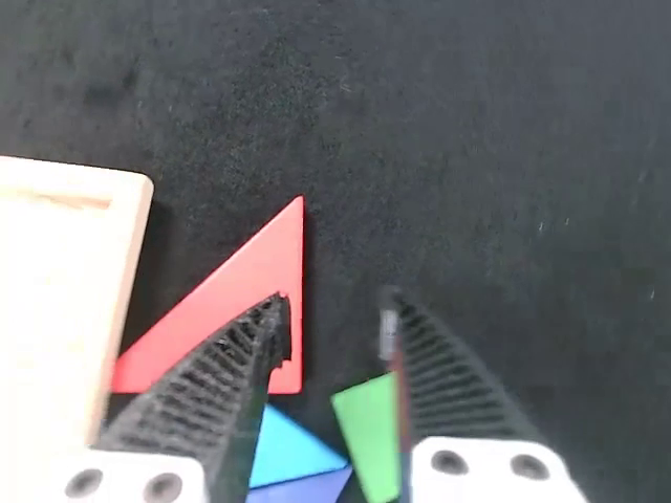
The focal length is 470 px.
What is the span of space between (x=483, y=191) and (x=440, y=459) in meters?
0.125

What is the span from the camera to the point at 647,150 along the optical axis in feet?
0.629

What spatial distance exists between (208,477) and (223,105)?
0.467 ft

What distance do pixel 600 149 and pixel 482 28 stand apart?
68 mm

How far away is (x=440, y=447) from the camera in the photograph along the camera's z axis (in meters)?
0.078

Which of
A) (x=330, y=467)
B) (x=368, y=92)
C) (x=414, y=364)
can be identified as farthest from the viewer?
(x=368, y=92)

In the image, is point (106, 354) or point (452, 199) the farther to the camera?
point (452, 199)

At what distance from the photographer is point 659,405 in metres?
0.165

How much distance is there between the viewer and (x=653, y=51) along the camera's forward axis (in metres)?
0.202

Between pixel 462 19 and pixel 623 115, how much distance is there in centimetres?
7.7

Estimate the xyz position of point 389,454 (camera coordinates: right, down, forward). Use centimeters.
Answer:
(1.8, 6.4, 14.5)

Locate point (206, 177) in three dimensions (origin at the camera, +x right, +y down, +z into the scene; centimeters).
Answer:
(-4.5, -2.4, 17.5)

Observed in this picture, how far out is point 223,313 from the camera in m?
0.155

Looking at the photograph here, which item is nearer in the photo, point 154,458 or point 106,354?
point 154,458

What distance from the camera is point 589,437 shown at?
161mm

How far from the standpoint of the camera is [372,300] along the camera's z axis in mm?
168

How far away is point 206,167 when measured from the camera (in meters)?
0.176
